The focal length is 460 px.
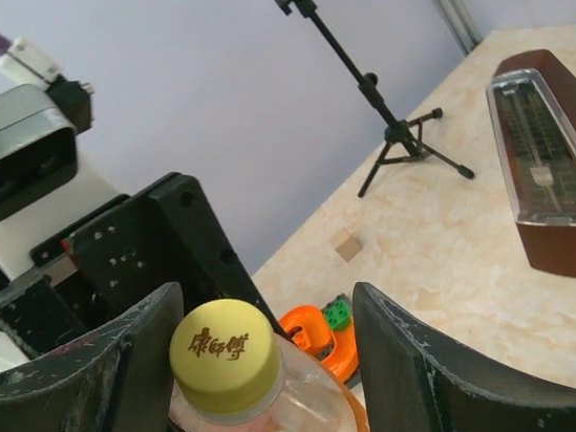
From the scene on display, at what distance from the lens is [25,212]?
180mm

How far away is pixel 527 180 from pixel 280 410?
33.7 cm

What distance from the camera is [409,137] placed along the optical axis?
658mm

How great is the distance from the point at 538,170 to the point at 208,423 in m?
0.347

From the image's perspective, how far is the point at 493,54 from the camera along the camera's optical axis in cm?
76.4

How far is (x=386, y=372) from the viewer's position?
0.343 feet

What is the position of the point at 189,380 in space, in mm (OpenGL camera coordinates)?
(-25, -42, -114)

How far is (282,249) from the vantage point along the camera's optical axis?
30.81 inches

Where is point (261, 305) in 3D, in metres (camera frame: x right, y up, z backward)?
(-0.012, -0.040, -0.201)

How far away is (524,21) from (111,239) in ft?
2.594

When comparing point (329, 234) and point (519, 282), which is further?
point (329, 234)

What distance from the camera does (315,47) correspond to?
0.774 m

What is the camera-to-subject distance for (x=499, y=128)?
1.215ft

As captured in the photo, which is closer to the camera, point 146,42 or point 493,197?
point 493,197

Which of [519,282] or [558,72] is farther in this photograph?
[519,282]

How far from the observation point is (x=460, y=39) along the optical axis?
85.3 centimetres

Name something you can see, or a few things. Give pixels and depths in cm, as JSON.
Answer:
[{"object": "metronome", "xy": [570, 185], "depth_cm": 36.5}, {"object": "yellow cap", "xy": [224, 354], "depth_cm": 11.6}]

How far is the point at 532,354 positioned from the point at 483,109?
408 millimetres
